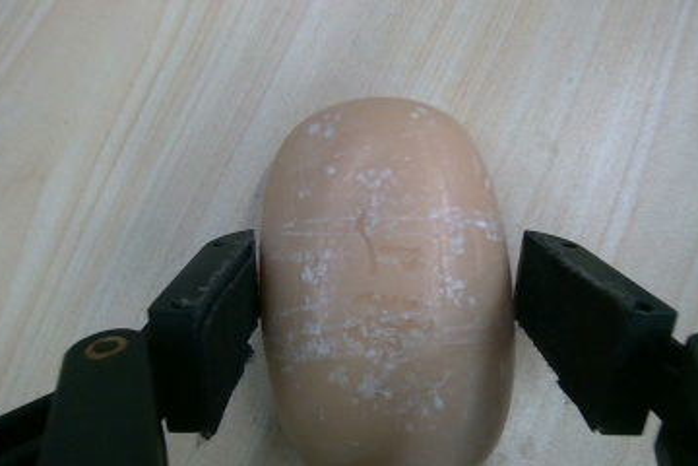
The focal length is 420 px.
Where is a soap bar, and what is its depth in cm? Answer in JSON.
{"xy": [384, 282], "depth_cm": 7.6}
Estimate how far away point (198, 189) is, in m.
0.122
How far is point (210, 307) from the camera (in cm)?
6.9
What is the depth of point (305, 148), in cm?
8.7
